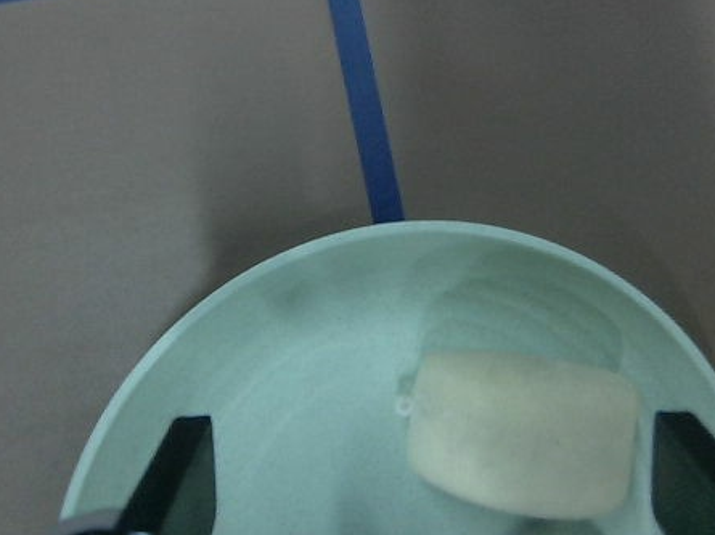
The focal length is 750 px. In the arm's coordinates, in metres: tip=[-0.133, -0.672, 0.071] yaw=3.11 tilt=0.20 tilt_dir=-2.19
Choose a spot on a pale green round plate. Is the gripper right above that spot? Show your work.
Pale green round plate: at (299, 354)
Spot straight below the gripper: (390, 369)
Offset right in the image ≈ -0.027 m
Offset up in the image ≈ 0.005 m
Image right, in the arm's axes = (cos(yaw), sin(yaw)) = (cos(3.11), sin(3.11)) = (-1.000, 0.032)
Image up, in the arm's axes = (-sin(yaw), cos(yaw)) = (-0.032, -1.000)
Move = offset right * image right + offset up * image up = -0.027 * (-1.000, 0.032) + 0.005 * (-0.032, -1.000) = (0.027, -0.006) m
Goal = tip + move = (-0.133, -0.672) + (0.027, -0.006) = (-0.106, -0.678) m
Distance to move = sqrt(0.027^2 + (-0.006)^2) = 0.028 m
Lined up (within 0.02 m)? 0.028 >= 0.02, so no
